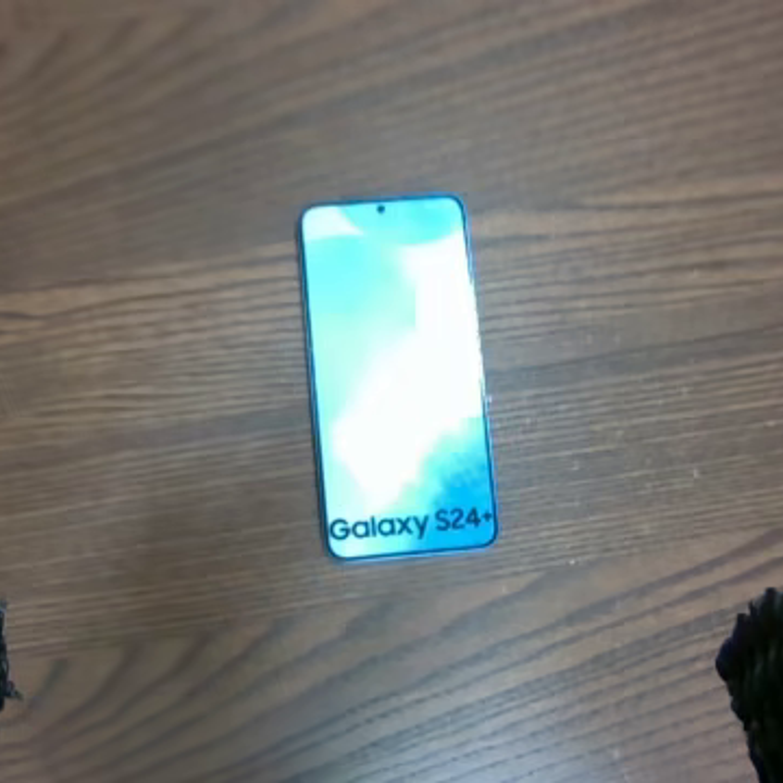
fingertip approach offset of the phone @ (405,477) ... 7.5 in
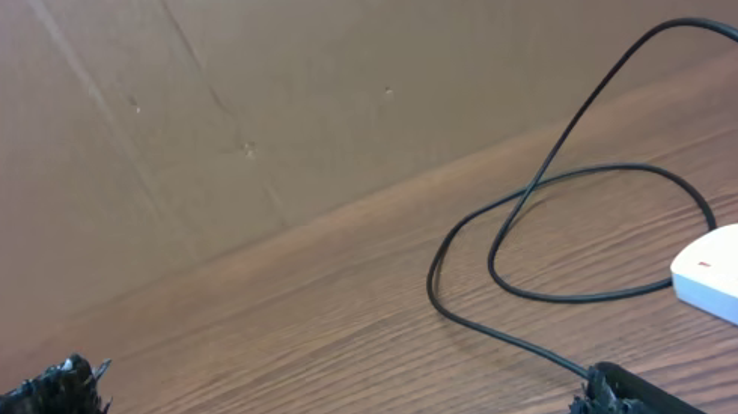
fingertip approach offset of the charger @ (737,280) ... 6.1 in
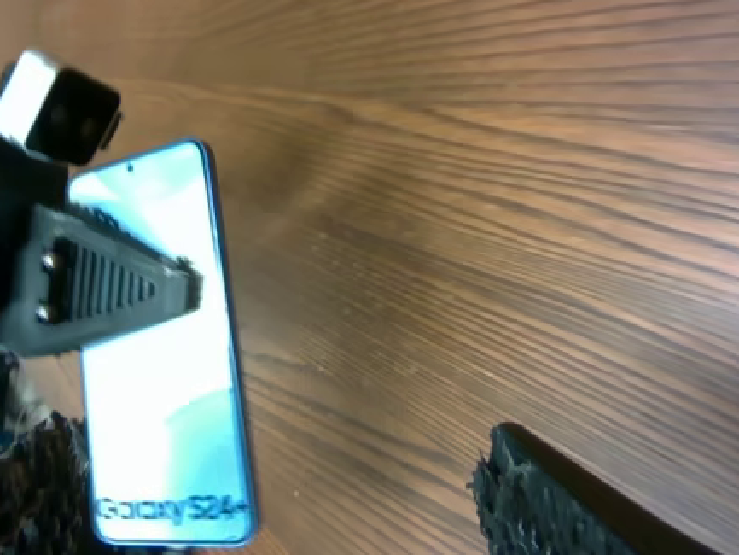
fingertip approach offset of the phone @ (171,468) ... 3.4 in
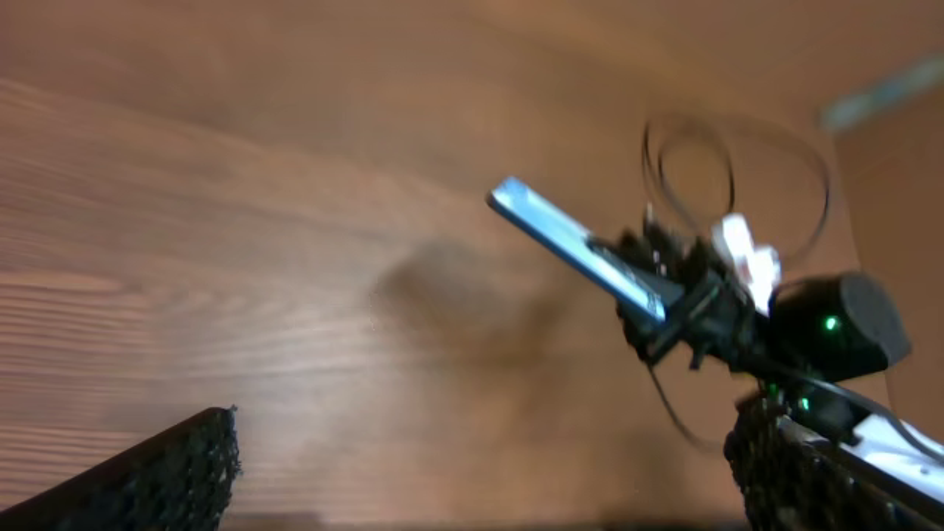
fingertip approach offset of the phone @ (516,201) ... 11.5 in
